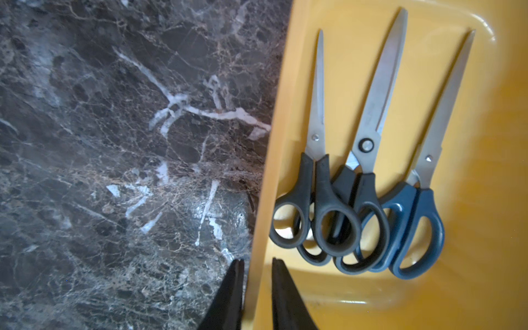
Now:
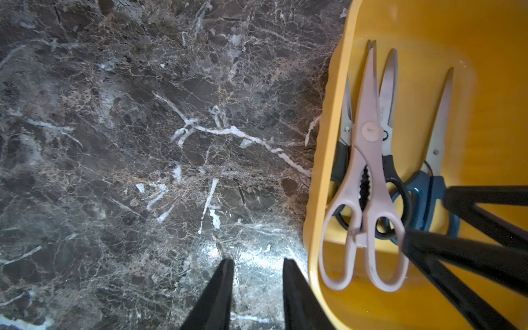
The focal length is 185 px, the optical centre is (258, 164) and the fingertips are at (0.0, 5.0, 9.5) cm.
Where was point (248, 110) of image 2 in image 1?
[262, 85]
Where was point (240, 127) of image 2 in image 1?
[250, 110]
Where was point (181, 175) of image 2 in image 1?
[169, 174]
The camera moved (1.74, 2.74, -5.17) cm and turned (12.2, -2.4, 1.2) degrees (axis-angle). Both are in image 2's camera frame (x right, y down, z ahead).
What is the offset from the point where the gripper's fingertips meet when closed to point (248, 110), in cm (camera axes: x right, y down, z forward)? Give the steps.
Same point in image 1: (262, 85)
Lens distortion: small
Corrected for the turn = (262, 85) rotated by (-12.2, 2.4, -1.2) degrees = (268, 128)
Shift in x = 268 - 248 = 20 px
Pixels from centre = 268 - 258 = 10 px
Depth = (focal length * move right - pixels from centre * move ahead) / shift = (185 * 1.74 - 10 * (-5.17)) / 20 = (321.9 - (-51.7)) / 20 = 373.6 / 20 = 18.7 cm
Right of the camera ~ -1.0 cm
Down from the camera ~ -5.0 cm
Offset = (right, down, depth) - fingertips = (-1.0, -5.0, 18.7) - (0.0, 5.0, 9.5) = (-1.0, -10.0, 9.2) cm
Between the fingers? no
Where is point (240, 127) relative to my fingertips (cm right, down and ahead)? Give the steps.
Same point in image 1: (250, 110)
Lens distortion: small
Corrected for the turn = (250, 110) rotated by (-12.2, 2.4, -1.2) degrees = (257, 151)
Shift in y = 151 - 127 = 24 px
Pixels from centre = 151 - 164 = -13 px
Depth = (focal length * move down - pixels from centre * move ahead) / shift = (185 * 2.74 - (-13) * (-5.17)) / 24 = (506.9 - 67.21) / 24 = 439.69 / 24 = 18.3 cm
Right of the camera ~ -1.8 cm
Down from the camera ~ -3.4 cm
Offset = (right, down, depth) - fingertips = (-1.8, -3.4, 18.3) - (0.0, 5.0, 9.5) = (-1.8, -8.4, 8.8) cm
Between the fingers? no
